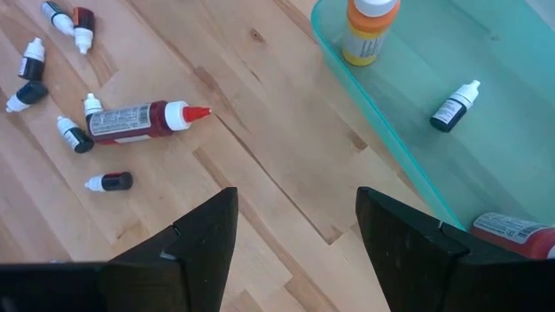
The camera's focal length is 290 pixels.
depth from camera for the orange bottle at (367, 27)
19.9 cm
The surface at (535, 81) further away than the surface at (222, 249)? Reply YES or NO.
YES
Tell me how far into the scene the surface at (165, 226) sits, measured from the camera.
29.4 cm
What's the 3D distance the surface at (49, 192) to the orange bottle at (367, 27)?
36.7 cm
Please report the distance between the lens and the surface at (49, 192).
32.1 cm
